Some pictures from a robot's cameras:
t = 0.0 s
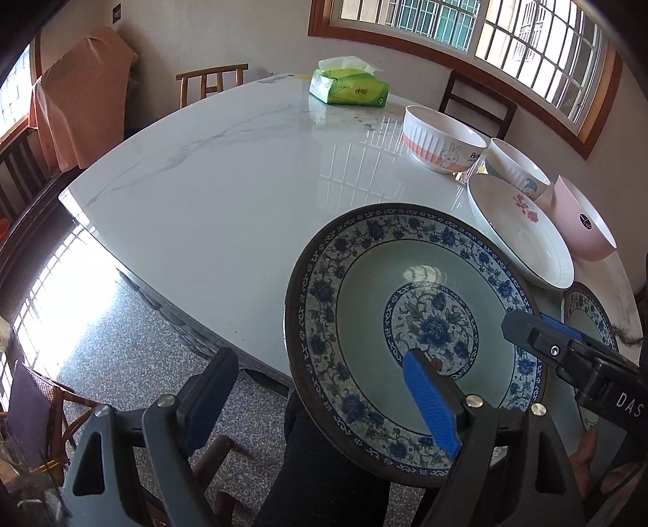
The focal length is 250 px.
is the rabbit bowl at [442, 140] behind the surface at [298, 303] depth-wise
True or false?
True.
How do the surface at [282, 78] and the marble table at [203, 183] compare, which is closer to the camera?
marble table at [203, 183]
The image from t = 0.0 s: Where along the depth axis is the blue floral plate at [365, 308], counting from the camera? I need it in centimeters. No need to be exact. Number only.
15
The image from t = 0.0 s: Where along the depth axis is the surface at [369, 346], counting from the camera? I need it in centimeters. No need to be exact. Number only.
14
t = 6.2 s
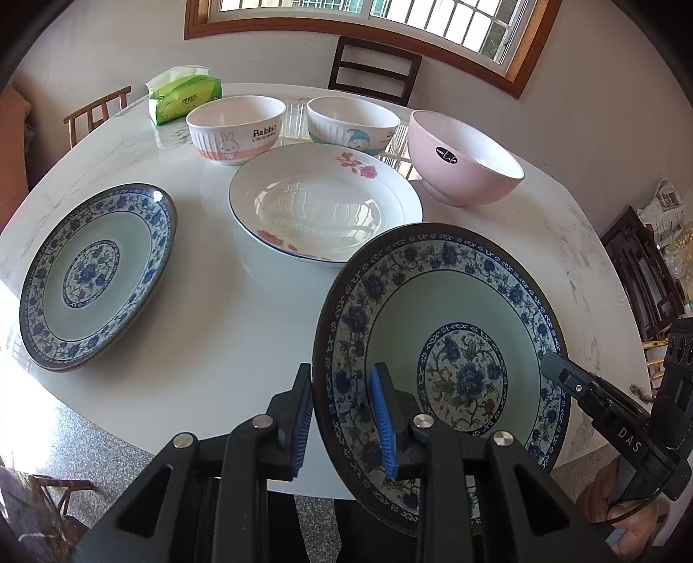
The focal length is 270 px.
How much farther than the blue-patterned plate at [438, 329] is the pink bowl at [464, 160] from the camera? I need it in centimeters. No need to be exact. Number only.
5
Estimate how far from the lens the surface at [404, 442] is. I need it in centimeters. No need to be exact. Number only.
7
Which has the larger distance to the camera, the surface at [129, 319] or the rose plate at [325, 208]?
rose plate at [325, 208]
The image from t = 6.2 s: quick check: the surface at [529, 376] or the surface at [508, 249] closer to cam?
surface at [529, 376]
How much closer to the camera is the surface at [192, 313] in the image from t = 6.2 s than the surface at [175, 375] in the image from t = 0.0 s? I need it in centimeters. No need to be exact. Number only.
56
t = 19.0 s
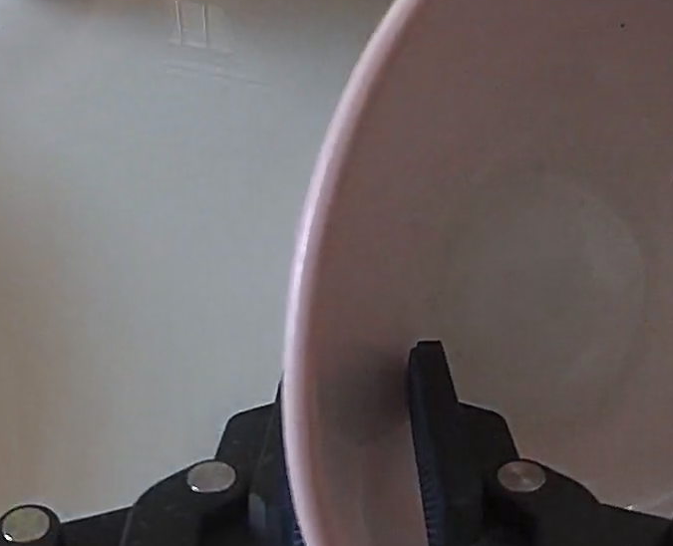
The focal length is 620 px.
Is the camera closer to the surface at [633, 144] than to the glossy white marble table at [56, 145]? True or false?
True.
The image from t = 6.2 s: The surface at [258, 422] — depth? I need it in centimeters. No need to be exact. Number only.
7
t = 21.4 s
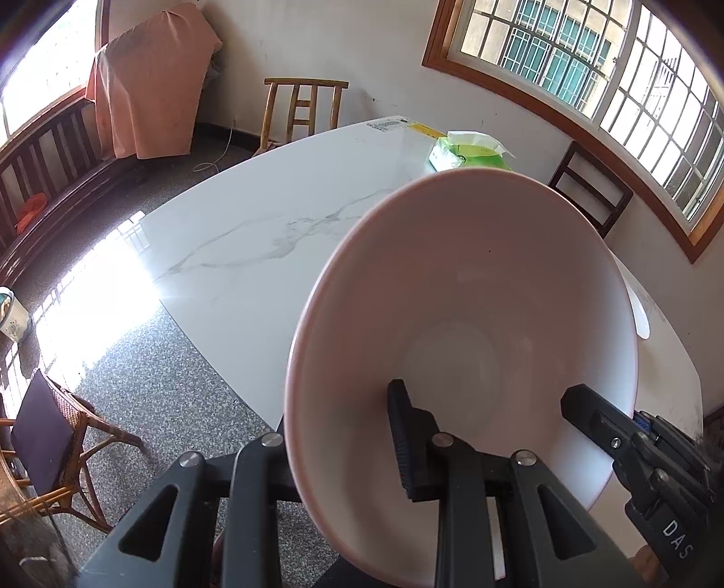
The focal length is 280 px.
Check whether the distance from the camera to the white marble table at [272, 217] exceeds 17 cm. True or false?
True.
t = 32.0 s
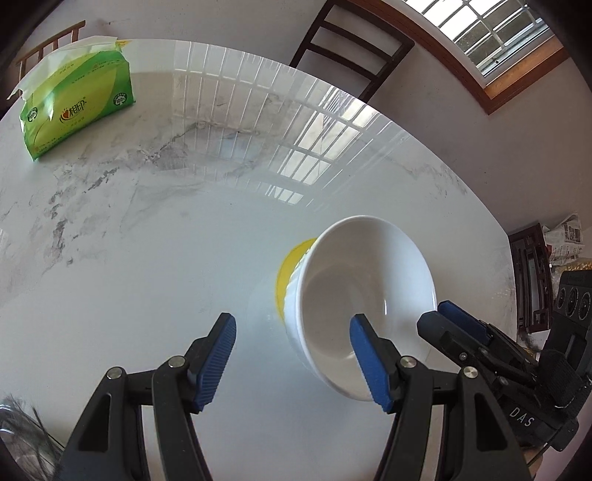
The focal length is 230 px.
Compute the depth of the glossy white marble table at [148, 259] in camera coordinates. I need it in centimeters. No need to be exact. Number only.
14
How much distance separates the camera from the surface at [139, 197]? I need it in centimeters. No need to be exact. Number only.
14
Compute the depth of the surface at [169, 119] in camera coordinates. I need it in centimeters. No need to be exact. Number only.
17
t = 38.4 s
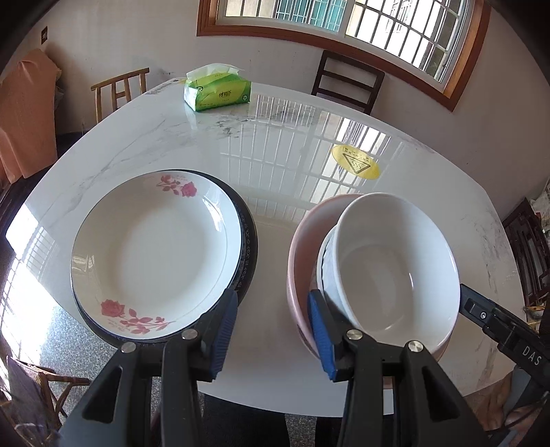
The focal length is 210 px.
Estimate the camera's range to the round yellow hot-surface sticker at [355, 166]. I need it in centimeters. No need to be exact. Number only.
33
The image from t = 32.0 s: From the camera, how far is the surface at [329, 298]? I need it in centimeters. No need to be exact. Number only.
17
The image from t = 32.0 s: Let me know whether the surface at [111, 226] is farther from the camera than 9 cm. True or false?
True.
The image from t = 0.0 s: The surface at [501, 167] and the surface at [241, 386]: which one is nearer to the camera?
surface at [501, 167]
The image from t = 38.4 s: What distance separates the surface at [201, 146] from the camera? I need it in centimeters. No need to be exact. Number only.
30
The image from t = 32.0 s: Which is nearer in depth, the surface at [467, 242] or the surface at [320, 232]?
surface at [320, 232]
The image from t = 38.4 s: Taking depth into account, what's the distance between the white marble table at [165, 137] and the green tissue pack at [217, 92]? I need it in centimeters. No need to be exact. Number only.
15
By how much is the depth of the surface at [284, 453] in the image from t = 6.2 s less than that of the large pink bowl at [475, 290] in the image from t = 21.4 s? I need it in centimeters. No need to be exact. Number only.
6
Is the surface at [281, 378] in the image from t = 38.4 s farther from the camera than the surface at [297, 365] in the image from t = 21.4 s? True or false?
True.
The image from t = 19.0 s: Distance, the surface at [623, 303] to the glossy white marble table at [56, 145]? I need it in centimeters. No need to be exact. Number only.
18
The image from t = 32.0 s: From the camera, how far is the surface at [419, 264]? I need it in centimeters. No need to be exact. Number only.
15
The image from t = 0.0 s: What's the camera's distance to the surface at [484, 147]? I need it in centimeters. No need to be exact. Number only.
22
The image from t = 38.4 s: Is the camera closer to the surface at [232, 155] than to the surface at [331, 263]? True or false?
False.
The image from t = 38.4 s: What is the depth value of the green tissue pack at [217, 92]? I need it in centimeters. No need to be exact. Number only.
35
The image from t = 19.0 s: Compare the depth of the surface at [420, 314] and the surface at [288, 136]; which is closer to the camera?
surface at [420, 314]
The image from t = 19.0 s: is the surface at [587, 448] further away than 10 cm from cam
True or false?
True.
